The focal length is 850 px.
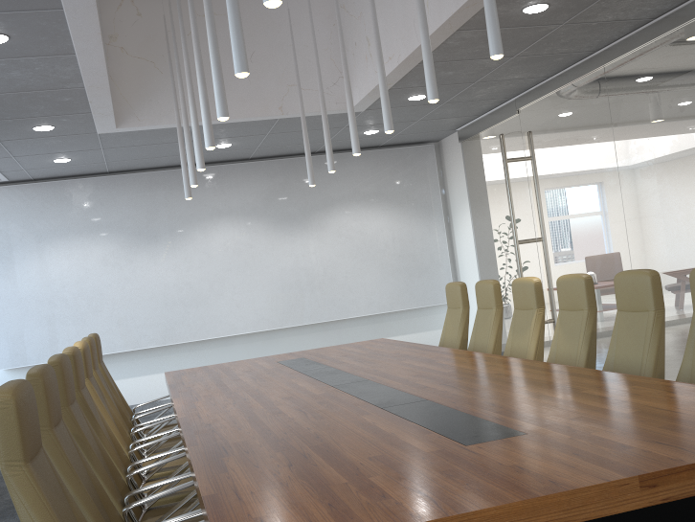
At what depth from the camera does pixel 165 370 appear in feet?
40.1

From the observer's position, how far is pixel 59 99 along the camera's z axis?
759 centimetres

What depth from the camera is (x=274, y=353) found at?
1259 cm

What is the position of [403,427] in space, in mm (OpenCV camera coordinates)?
(254, 755, 3836)

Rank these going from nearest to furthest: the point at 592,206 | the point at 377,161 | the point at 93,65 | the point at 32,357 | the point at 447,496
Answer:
1. the point at 447,496
2. the point at 93,65
3. the point at 592,206
4. the point at 32,357
5. the point at 377,161

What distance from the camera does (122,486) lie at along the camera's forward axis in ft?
15.5

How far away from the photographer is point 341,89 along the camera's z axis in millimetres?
9703

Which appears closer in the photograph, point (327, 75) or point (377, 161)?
point (327, 75)

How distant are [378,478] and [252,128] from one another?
7.71 metres

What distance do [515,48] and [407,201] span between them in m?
5.20

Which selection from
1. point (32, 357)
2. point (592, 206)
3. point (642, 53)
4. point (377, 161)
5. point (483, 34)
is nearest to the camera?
point (483, 34)

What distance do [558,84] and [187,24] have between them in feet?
13.5

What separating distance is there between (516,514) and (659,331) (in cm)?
299

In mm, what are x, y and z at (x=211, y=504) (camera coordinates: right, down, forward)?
(-469, 838, 2926)

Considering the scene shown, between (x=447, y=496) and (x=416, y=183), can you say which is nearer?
(x=447, y=496)

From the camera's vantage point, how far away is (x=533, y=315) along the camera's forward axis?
263 inches

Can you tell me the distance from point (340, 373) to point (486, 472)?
356 centimetres

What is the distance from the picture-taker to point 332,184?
12.7 metres

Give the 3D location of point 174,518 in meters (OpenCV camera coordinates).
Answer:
(-0.72, 1.07, 3.54)

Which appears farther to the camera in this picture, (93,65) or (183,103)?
(183,103)

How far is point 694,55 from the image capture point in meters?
7.13

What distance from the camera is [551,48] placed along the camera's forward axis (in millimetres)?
8109

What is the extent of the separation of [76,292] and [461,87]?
19.8 ft
